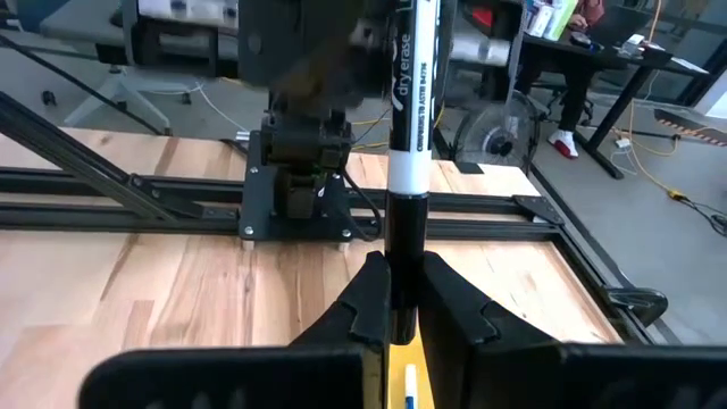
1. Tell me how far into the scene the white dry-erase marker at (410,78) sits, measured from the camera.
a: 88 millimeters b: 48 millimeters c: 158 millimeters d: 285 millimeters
a
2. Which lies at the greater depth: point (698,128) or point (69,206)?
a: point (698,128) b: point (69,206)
a
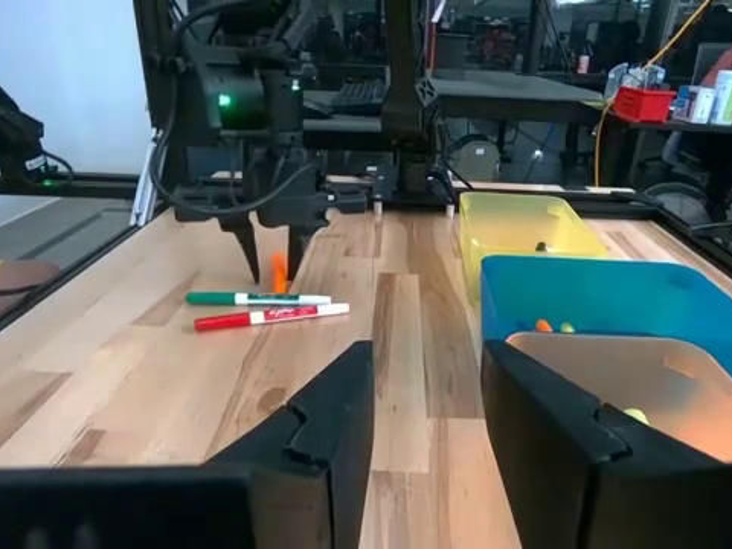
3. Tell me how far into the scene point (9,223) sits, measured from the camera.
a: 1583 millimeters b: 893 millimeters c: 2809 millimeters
c
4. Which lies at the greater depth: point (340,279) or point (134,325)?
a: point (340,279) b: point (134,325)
a
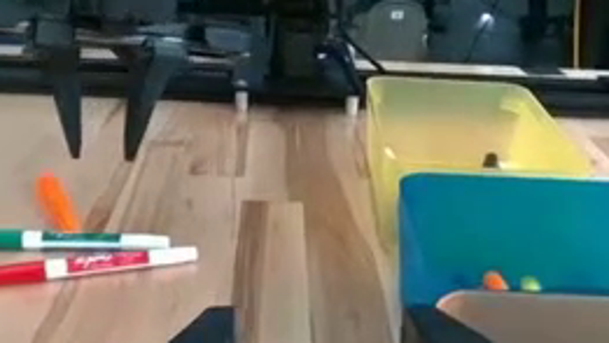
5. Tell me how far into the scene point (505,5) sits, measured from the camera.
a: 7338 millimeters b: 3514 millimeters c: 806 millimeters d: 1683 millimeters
b
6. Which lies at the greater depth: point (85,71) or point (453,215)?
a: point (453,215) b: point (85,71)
b
